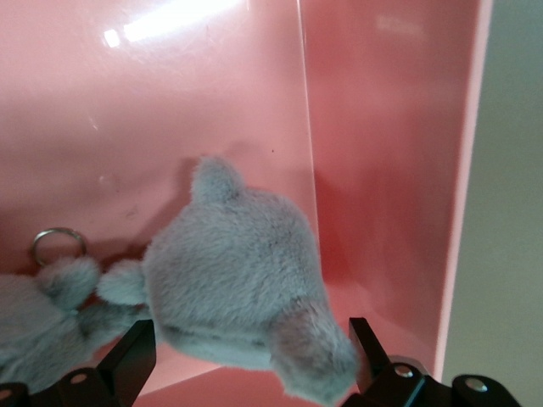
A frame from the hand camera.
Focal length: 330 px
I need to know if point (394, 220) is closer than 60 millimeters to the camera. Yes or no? No.
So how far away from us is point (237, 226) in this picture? 138 millimeters.
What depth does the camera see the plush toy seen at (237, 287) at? 132 millimeters.
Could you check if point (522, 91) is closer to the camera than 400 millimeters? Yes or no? Yes.
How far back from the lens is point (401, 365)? 106 millimeters.
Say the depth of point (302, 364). 113 millimeters.
